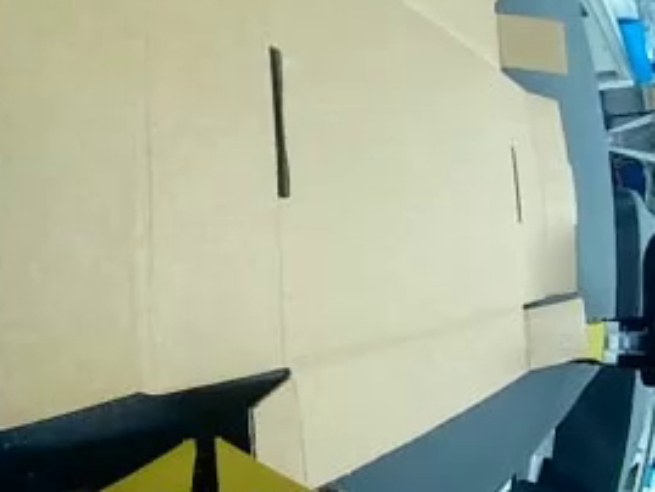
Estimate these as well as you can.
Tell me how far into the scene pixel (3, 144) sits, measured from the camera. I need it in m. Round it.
~0.08 m.

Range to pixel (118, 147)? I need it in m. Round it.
~0.10 m.

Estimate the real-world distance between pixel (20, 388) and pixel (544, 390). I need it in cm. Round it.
~34 cm.

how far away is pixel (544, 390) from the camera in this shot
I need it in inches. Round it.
~13 in.

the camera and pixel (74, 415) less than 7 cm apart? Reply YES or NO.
NO.

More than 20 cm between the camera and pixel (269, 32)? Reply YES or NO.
NO.

